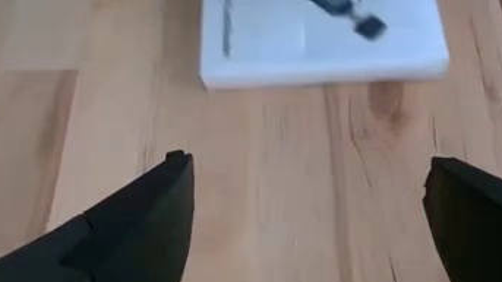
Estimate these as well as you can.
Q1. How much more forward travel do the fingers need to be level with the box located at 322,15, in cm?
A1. 13.2 cm

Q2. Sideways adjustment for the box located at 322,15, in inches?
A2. 0.6 in right

